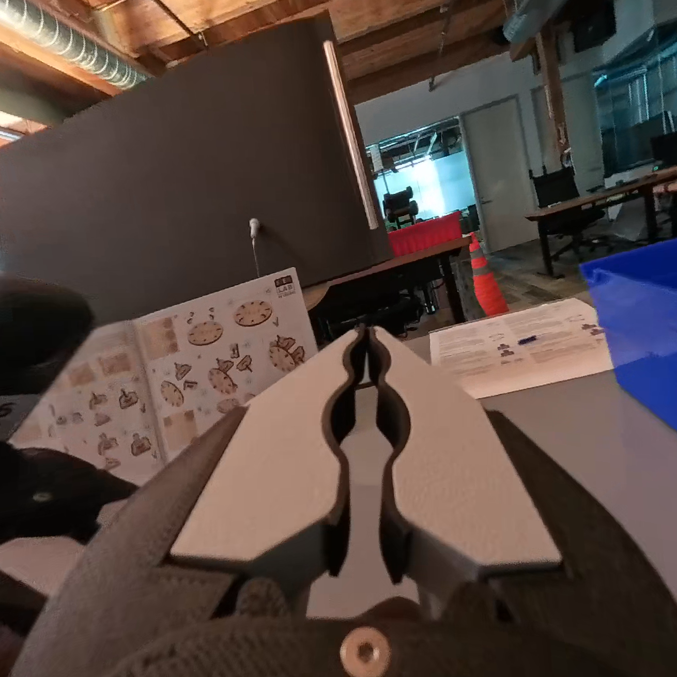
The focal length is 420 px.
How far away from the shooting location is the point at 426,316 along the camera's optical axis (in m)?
3.450

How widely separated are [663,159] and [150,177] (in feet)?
17.072

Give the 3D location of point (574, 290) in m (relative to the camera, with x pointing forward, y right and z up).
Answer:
(3.279, 1.941, 0.375)

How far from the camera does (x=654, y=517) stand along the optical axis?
0.613 feet

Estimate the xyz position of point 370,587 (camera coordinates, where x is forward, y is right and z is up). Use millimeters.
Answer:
(207, 18, -130)

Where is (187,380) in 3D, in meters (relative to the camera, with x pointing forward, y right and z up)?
(0.424, -0.146, -0.044)

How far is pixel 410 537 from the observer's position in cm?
6.7

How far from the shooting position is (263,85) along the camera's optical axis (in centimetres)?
47.2

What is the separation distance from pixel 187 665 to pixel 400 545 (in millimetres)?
37

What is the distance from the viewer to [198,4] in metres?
3.922

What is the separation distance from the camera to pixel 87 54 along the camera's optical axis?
10.711 feet

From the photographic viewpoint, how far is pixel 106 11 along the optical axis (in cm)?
400.7

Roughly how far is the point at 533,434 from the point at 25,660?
0.302 metres

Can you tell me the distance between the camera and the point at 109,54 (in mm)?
3437

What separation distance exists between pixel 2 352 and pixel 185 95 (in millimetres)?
421

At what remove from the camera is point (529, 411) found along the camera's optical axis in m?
0.325
